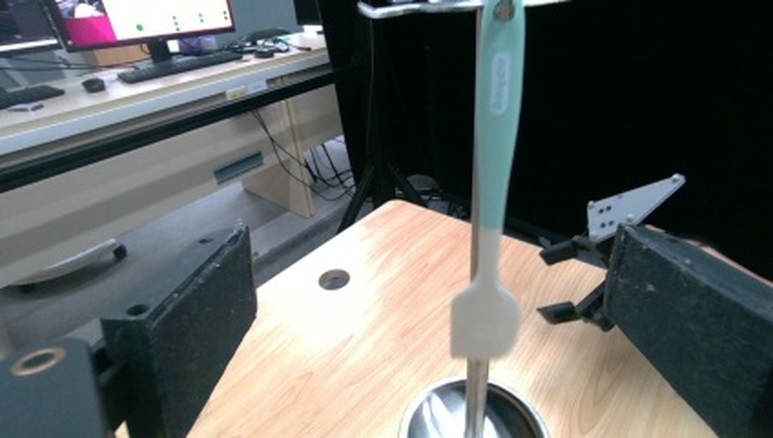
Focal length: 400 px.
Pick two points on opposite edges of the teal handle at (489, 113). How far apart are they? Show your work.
True size ≈ 1.7 cm
Endpoints: (475, 112), (517, 115)
Size in the image = sqrt((517 - 475)^2 + (115 - 112)^2) = 42 px
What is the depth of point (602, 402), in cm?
41.4
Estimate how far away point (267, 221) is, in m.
1.880
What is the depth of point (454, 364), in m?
0.470
